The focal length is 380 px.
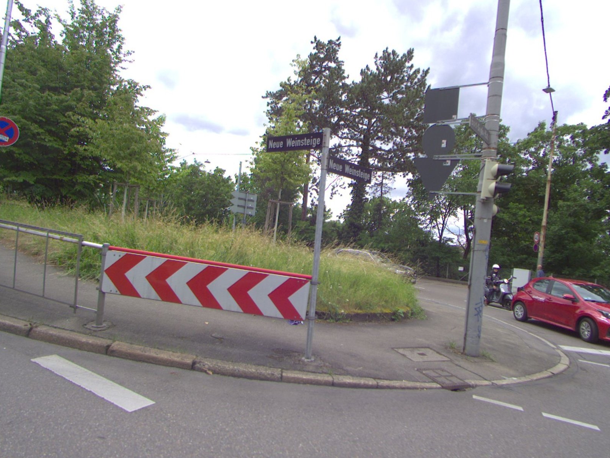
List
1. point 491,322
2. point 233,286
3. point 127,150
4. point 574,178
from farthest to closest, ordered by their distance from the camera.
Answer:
point 574,178 > point 127,150 > point 491,322 > point 233,286

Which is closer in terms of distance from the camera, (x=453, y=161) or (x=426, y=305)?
(x=453, y=161)

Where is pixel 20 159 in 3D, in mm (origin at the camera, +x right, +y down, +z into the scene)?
(-12959, -3033, 17541)

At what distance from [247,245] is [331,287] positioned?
6.26 ft

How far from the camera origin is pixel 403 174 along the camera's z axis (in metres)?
35.0

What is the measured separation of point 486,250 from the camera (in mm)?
6053

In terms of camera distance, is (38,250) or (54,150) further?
(54,150)

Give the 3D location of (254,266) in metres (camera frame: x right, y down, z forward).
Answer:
(-0.99, 0.70, 7.37)

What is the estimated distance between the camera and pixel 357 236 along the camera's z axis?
98.7 feet

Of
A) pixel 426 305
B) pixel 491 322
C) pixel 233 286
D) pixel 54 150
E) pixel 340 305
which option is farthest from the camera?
pixel 54 150

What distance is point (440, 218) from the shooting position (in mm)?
25433

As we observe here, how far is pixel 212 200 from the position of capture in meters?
46.1

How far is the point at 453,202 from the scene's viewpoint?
25395 millimetres

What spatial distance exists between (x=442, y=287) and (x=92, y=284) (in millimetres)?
18467

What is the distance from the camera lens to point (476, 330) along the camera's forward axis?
604 cm

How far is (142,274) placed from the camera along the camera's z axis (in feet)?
15.0

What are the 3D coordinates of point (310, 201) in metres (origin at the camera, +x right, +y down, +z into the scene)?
(0.49, -2.14, 30.34)

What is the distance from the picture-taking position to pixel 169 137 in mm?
17559

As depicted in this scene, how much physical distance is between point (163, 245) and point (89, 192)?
15702mm

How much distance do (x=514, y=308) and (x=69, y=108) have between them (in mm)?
21023

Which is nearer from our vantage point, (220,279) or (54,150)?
(220,279)

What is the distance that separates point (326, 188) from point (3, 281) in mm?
25618

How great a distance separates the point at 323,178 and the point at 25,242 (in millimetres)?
23307
